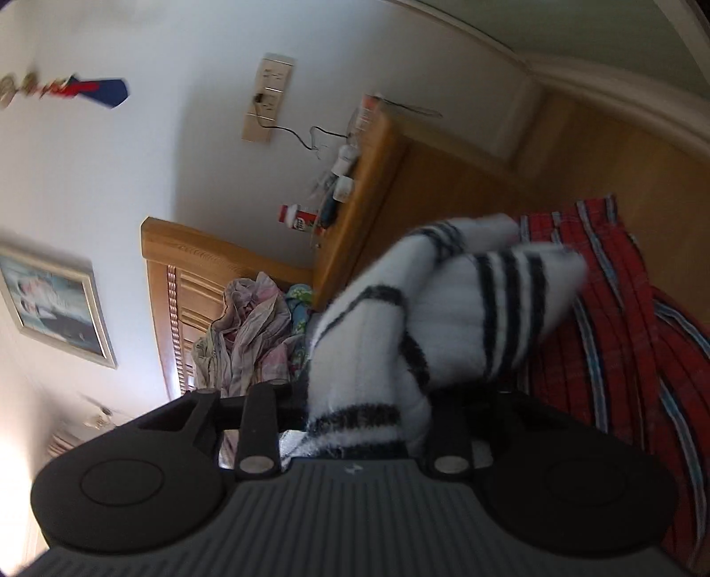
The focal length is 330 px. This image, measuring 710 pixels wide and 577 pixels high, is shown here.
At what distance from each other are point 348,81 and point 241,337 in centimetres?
73.6

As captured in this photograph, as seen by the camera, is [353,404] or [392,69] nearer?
[353,404]

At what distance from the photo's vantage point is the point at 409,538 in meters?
0.039

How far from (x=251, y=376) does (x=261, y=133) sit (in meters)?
0.684

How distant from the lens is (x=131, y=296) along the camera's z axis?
49.06 inches

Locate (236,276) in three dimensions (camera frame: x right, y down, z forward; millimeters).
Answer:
(-351, -37, 936)

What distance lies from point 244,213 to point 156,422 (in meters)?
1.055

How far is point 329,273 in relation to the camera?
666mm

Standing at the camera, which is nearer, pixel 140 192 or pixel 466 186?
pixel 466 186

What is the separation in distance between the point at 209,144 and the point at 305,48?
411mm

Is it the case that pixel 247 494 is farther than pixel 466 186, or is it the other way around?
pixel 466 186

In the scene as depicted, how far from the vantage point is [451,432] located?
66mm

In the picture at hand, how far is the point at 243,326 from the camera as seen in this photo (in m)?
0.761

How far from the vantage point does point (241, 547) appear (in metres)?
0.036

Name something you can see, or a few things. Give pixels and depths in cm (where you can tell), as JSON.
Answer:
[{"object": "headboard", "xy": [177, 275], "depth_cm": 95.3}, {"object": "red cloth", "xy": [612, 310]}]

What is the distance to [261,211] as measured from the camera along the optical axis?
40.77 inches

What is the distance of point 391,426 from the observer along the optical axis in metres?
0.065

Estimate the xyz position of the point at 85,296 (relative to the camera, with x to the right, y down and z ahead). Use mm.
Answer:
(-1321, 34, 1225)
